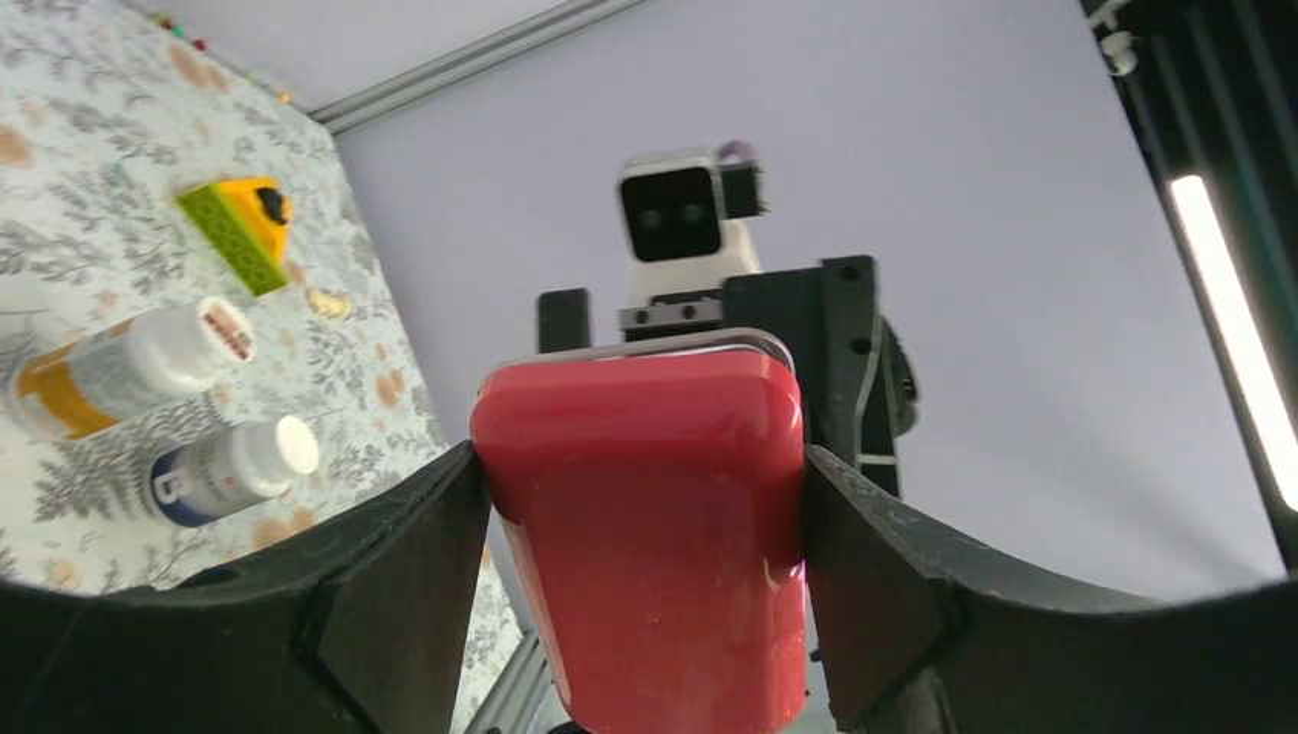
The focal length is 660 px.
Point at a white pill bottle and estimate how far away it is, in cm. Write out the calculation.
Pixel: (159, 358)
Endpoints: (114, 326), (147, 411)
Size in pixels = sqrt((147 - 114)**2 + (411 - 326)**2) = 91 px
Physical size ~ 4.6 cm
Distance from the camera = focal length * physical size / size in pixels = 660 * 4.6 / 91 = 33.4 cm
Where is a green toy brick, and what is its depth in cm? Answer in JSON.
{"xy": [204, 205], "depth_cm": 52.0}
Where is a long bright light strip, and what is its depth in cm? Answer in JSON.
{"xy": [1196, 214], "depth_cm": 198.7}
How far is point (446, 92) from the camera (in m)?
0.874
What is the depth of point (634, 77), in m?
0.857
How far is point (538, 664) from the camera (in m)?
0.854
